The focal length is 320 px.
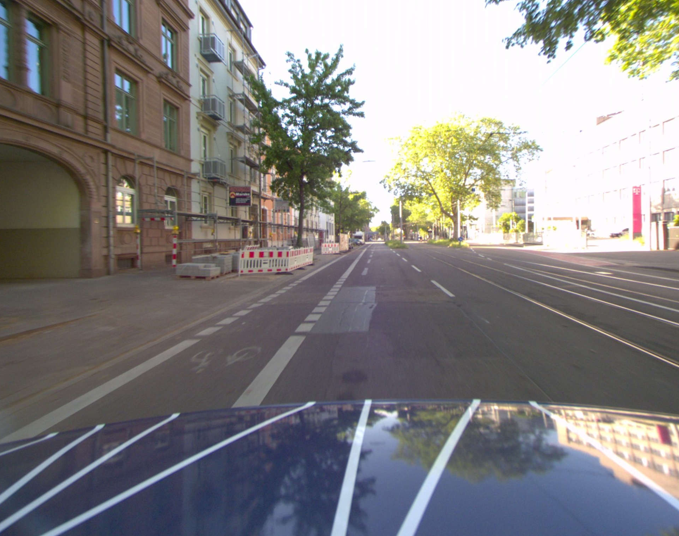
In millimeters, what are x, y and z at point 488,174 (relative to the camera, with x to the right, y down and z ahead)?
(24369, -15064, 48577)

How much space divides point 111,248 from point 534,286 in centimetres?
1396

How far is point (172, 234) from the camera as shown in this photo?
15.5 meters

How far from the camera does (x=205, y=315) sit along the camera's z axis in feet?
25.3

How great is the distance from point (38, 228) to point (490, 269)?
16373 mm

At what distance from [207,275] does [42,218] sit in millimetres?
5639

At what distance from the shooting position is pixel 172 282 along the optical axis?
11665 millimetres

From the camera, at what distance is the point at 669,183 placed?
4540cm

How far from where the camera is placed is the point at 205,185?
18.0m

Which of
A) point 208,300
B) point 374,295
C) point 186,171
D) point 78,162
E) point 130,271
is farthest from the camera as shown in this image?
point 186,171

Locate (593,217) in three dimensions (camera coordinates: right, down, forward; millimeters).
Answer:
(55812, -10844, 64206)

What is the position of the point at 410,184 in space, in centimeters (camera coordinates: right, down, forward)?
(1159, -1337, 4953)

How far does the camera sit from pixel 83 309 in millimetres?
7897

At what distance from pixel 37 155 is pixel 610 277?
17.6 m

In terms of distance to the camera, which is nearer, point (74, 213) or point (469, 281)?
point (469, 281)

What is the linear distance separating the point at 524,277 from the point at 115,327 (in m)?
11.0

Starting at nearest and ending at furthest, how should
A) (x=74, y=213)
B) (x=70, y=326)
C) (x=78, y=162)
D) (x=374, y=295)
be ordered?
(x=70, y=326) → (x=374, y=295) → (x=78, y=162) → (x=74, y=213)

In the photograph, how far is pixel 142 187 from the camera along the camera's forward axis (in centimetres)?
1352

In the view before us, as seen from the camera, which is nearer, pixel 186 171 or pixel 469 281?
pixel 469 281

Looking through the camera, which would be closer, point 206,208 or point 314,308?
point 314,308

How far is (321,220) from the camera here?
55068 millimetres

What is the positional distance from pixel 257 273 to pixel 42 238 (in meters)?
6.88

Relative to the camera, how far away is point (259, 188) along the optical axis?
25.2 meters
